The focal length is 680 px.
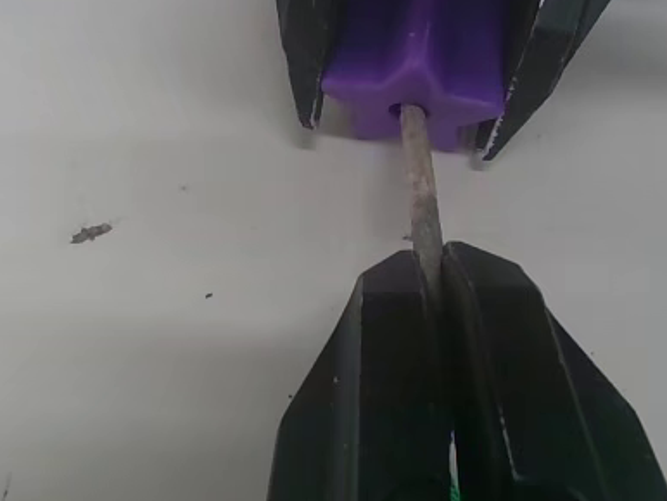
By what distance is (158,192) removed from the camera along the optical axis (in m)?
0.127

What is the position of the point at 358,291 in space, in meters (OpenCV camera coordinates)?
(0.003, 0.005, 0.081)

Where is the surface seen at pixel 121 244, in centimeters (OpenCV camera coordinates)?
(-3.8, -0.1, 12.4)

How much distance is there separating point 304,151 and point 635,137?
6.3cm

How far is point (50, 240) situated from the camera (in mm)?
125

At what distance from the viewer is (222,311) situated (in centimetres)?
11.9

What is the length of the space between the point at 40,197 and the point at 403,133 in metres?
0.068

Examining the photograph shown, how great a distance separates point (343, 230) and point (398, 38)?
35 mm

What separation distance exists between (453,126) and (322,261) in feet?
0.111

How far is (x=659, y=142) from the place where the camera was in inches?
4.94

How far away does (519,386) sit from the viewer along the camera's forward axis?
6.5 centimetres

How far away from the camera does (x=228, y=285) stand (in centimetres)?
12.0

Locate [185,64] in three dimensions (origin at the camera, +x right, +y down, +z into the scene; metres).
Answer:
(-0.029, -0.037, 0.135)

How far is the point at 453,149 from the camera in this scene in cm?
12.7

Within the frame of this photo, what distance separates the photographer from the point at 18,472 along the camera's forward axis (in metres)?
0.112

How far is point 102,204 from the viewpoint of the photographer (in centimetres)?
12.7

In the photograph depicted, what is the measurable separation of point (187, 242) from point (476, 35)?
0.206 feet
